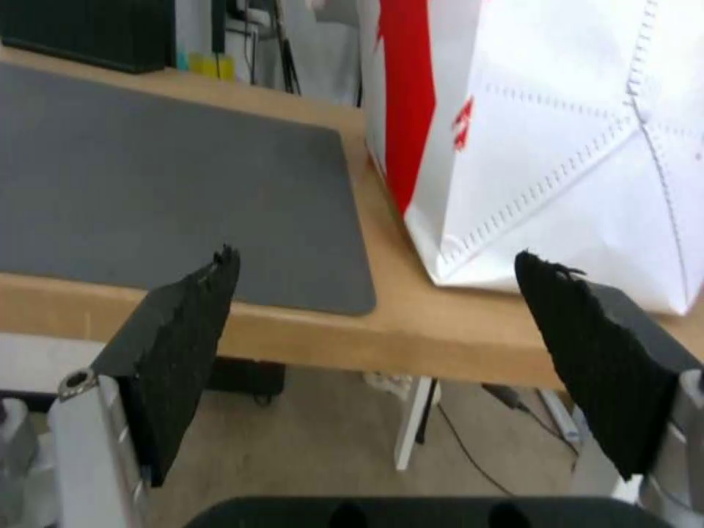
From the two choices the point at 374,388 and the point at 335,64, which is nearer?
the point at 374,388

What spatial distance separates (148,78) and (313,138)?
324 millimetres

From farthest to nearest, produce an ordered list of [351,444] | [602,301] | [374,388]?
[374,388] > [351,444] > [602,301]

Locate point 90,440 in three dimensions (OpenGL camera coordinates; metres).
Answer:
(-0.047, -0.024, -0.064)

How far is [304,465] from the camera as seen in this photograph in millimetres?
1031

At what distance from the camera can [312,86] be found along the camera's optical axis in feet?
8.86

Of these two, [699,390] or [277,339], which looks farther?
[277,339]

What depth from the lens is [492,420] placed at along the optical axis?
1.30 meters

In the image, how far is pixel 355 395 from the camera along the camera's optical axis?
4.146ft

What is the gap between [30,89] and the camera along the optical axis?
0.40 meters

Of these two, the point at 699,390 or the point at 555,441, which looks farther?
the point at 555,441

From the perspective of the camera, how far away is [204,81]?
2.141ft

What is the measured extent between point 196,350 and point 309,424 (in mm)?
1103

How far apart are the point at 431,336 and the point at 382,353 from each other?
0.090 ft

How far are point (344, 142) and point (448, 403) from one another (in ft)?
3.39

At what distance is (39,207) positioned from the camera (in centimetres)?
22.3

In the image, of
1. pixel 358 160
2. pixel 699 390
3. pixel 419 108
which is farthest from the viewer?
pixel 358 160

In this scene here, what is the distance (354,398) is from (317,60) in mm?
2053

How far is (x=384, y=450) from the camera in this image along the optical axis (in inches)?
44.27

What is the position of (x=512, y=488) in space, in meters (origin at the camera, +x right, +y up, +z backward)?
(0.512, -0.528, -1.110)

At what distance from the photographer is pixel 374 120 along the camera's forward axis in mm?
301

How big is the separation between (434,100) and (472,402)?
4.218ft

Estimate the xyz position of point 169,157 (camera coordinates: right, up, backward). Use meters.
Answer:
(-0.167, 0.074, -0.329)
